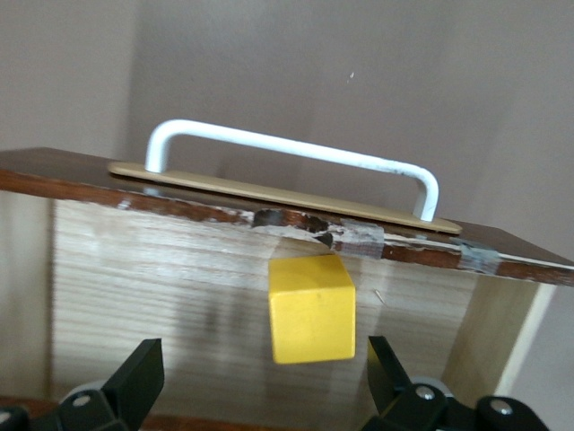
Check whether the end effector's approach axis comes within 2 inches of the yellow block seen at (311, 306). (Y/N)
Y
What's the fingertip-to-target distance if the target is the white handle seen at (298, 149)?
4.0 inches
How big is the sideways gap from the hand to the drawer seen at (180, 297), and which way?
Left 2.6 inches
i need the depth for the yellow block seen at (311, 306)
7.4 inches
What is the forward (approach-axis) distance from the jaw tips to the drawer seen at (180, 297)?
3.2 inches
